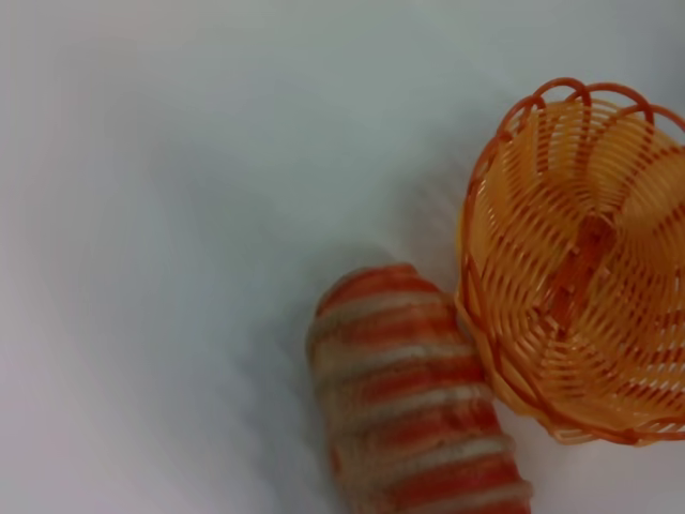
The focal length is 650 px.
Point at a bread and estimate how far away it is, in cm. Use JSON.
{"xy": [412, 397], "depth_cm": 21.0}
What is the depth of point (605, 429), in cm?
21.6
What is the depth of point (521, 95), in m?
0.353
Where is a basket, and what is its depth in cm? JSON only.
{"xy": [578, 278], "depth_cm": 28.2}
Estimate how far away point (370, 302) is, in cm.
22.4
